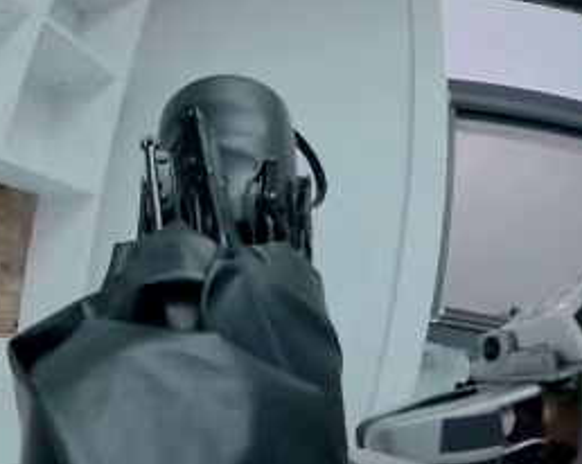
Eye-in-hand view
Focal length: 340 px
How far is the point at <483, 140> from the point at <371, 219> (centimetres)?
67.5 cm
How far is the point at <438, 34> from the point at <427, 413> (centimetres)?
122.1 cm
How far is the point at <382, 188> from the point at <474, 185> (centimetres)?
48.9 cm
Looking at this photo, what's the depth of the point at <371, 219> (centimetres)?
99.2 cm
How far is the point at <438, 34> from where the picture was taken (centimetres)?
105.6 cm
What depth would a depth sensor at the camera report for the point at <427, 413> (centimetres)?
18.1 cm
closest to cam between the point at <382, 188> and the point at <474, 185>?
The point at <382, 188>
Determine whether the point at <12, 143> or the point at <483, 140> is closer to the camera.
The point at <12, 143>
